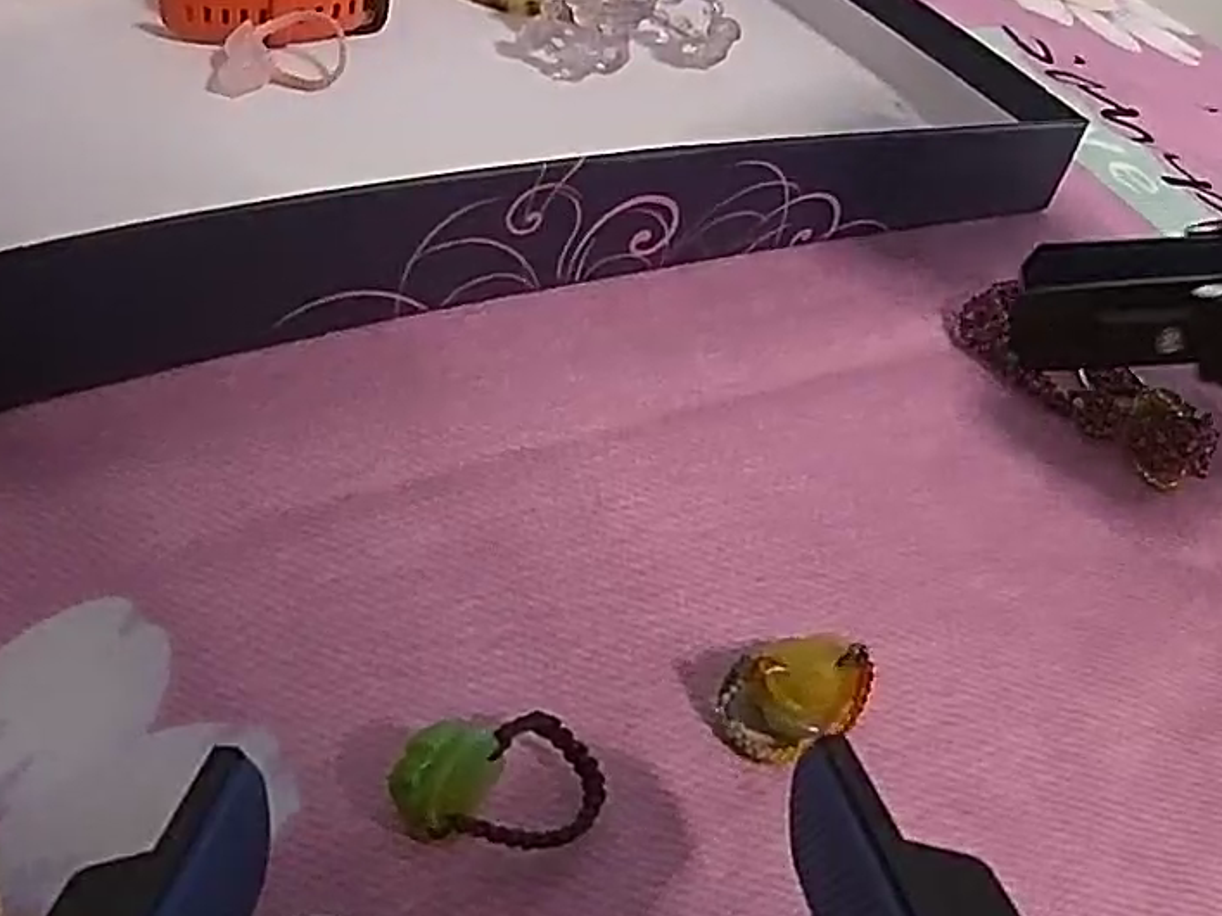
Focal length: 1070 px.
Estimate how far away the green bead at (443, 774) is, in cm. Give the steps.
Actual span: about 1.6 cm
Endpoints: (411, 831), (472, 725)
Span in pixels = sqrt((472 - 411)^2 + (831 - 725)^2) = 122 px
Depth = focal length * actual span / span in pixels = 1070 * 1.6 / 122 = 14.0 cm
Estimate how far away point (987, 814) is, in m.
0.146
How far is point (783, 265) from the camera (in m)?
0.234
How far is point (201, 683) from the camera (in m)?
0.142
